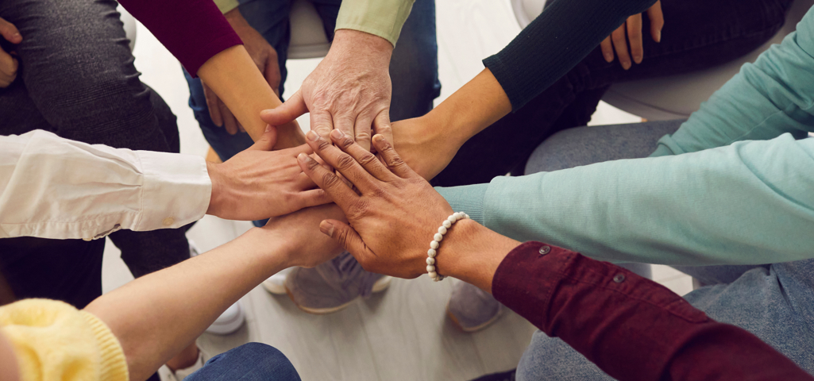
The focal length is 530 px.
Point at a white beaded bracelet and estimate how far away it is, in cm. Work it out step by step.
Pixel: (437, 244)
Endpoints: (427, 275), (454, 213)
Size in pixels = √((454 − 427)² + (275 − 213)²) = 68 px
Real size ≈ 6.5 cm
Distance from the camera = focal length × real size ÷ size in pixels = 530 × 6.5 ÷ 68 = 50.7 cm
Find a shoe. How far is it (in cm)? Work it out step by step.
Pixel: (332, 285)
Endpoints: (286, 291), (391, 277)
Size in pixels = √((391 − 286)² + (291 − 277)²) = 106 px
Real size ≈ 16.9 cm
Distance from the camera = focal length × real size ÷ size in pixels = 530 × 16.9 ÷ 106 = 84.5 cm
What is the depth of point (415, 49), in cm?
75.0
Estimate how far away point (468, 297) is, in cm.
83.4
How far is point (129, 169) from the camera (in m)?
0.513
